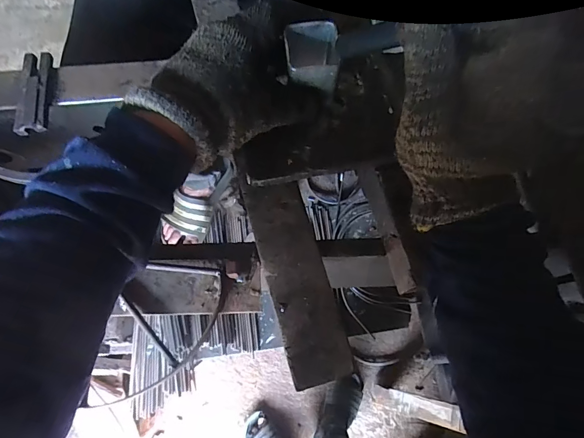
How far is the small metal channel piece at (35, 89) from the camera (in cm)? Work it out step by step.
Edge pixels: (40, 53), (29, 133)
Real size ≈ 8.7 cm
Size in the image = √((40 − 29)² + (133 − 53)²) = 81 px
Focal length ≈ 370 px
Depth = focal length × real size / size in the image = 370 × 8.7 / 81 = 39.7 cm
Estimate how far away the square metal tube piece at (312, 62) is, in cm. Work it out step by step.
Edge pixels: (327, 20), (327, 95)
Real size ≈ 6.1 cm
Size in the image = 95 − 20 = 75 px
Depth = focal length × real size / size in the image = 370 × 6.1 / 75 = 30.1 cm
